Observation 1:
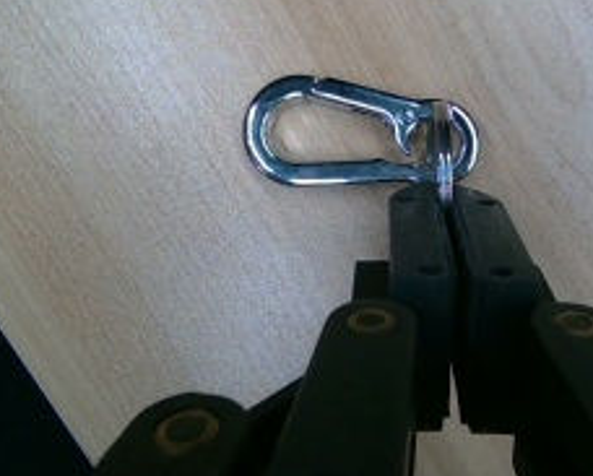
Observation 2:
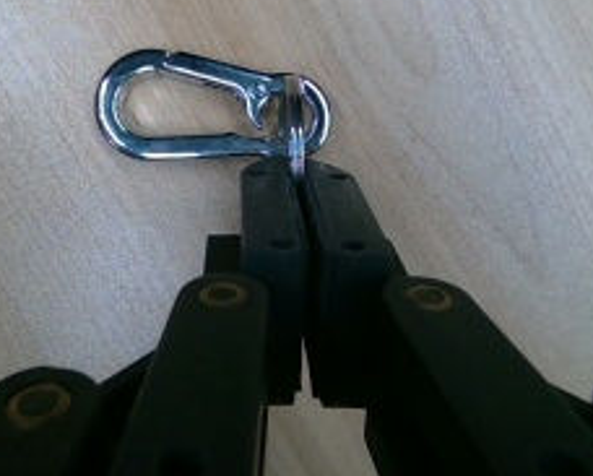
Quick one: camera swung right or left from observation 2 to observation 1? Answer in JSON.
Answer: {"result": "left"}
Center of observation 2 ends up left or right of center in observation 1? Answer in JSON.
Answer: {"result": "right"}
